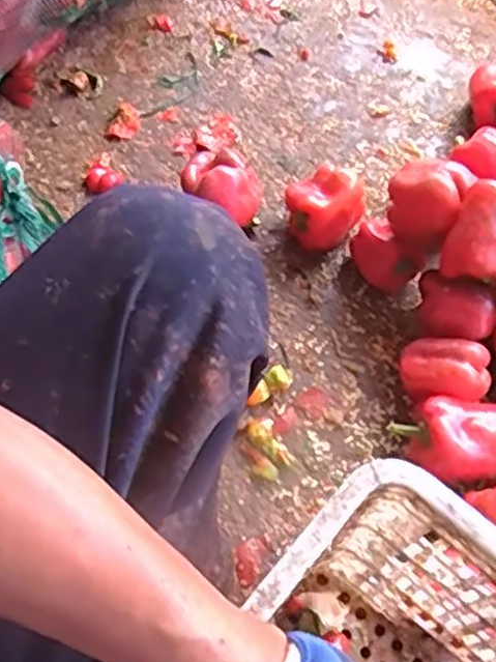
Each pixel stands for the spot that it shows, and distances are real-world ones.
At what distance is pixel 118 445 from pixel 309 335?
49.3cm

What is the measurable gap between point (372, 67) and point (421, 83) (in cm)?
7.8

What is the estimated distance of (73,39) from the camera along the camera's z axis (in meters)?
1.148

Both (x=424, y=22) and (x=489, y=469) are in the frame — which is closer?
(x=489, y=469)

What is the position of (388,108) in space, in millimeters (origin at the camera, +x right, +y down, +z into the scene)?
(204, -324, 1035)

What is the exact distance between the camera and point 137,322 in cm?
35.4

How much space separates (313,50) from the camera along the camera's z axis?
109.2 centimetres

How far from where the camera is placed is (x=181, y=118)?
1.017 meters

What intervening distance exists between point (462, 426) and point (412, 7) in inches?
30.08

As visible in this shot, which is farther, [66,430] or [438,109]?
[438,109]

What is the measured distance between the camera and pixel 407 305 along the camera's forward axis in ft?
2.832

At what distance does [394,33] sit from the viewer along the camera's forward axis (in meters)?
1.115

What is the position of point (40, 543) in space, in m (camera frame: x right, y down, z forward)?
(-0.088, 0.089, 0.307)

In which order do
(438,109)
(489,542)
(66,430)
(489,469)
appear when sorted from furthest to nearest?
(438,109) → (489,469) → (489,542) → (66,430)

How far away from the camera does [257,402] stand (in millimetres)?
771

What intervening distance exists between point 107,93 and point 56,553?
0.895 metres

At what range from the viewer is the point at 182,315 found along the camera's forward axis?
357mm

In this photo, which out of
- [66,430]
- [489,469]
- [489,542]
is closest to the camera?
[66,430]

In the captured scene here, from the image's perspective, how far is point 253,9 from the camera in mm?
1152

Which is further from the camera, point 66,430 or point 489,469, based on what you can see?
point 489,469

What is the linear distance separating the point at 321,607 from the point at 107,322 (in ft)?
1.398

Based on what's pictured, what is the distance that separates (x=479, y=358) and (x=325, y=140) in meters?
0.404

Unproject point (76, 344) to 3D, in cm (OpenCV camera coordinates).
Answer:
(-8.6, 0.6, 35.7)
